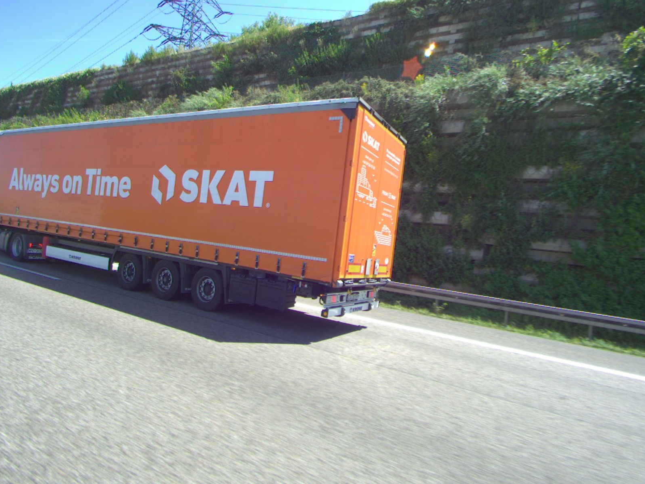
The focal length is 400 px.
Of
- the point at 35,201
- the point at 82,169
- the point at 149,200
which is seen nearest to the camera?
the point at 149,200

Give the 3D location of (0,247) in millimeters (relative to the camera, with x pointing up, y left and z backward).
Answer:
(-165, 11137, -13336)

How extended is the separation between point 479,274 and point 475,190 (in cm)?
310

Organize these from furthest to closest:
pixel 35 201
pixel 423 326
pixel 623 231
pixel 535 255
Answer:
pixel 535 255, pixel 623 231, pixel 35 201, pixel 423 326

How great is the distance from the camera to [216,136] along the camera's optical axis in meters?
8.15

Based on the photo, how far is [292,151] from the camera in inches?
283

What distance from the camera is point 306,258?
22.4ft

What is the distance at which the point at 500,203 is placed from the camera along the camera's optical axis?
47.1 feet

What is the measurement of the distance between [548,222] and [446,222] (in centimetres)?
348

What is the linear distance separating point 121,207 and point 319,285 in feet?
18.5

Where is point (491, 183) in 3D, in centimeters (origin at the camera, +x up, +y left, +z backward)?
(207, -624, -1506)

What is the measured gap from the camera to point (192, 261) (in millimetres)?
8305

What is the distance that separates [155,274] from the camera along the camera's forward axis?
9.02m

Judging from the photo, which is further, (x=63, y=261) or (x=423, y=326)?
(x=63, y=261)

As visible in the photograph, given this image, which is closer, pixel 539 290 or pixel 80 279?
pixel 80 279

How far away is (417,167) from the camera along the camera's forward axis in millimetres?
7077

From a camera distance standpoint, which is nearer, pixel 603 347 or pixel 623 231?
pixel 603 347

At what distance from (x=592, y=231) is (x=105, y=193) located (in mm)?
15419

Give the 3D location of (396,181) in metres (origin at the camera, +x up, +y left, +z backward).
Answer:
(0.91, -1.17, -6.36)

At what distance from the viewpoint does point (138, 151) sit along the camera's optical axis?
369 inches

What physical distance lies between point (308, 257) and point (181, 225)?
132 inches

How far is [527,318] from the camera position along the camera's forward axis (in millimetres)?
12835

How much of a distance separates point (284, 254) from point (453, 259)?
383 inches
